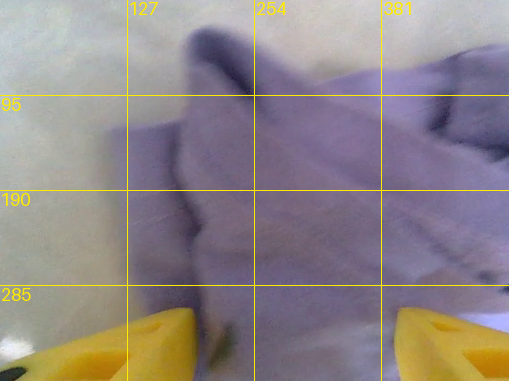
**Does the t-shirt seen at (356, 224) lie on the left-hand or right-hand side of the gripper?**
I'm going with right.

